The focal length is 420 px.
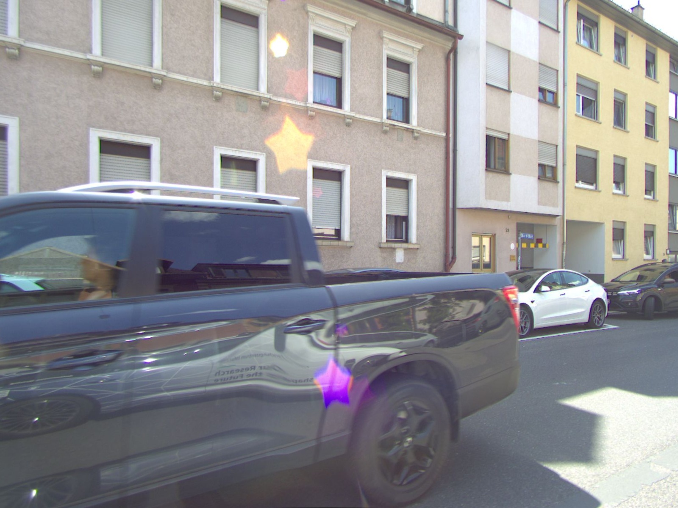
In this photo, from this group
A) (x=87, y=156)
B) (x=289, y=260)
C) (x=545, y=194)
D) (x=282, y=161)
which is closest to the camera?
(x=289, y=260)

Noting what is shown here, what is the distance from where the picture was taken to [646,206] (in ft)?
67.1

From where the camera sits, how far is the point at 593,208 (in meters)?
17.8

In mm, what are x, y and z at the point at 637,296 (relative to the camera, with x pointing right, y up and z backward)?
(8562, -1181, -12208)

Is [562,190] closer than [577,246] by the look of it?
Yes

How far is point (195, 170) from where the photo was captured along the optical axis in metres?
9.10

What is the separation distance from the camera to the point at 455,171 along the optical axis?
1335 centimetres

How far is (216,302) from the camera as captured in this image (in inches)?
81.9

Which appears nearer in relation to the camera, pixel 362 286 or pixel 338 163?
pixel 362 286

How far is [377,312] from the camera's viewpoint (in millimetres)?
2530

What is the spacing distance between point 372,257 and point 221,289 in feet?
3.12

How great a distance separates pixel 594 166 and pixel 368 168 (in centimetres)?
1196

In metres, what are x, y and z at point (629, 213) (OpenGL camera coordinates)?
(13.38, 1.79, -19.62)

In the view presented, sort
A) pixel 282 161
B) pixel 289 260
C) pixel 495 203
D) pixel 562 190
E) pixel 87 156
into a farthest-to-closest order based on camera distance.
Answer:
pixel 562 190 > pixel 495 203 > pixel 282 161 > pixel 87 156 > pixel 289 260

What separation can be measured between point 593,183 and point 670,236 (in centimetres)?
777

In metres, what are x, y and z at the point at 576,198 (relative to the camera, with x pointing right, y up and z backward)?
(9.54, 2.16, -17.12)

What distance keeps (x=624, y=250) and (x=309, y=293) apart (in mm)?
21571

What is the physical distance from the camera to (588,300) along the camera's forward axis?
10.3m

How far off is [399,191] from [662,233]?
17.0 m

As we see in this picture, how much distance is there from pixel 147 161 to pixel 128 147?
48 centimetres

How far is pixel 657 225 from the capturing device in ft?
69.5

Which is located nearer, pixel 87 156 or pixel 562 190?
pixel 87 156

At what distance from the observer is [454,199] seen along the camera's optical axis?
13.3 meters
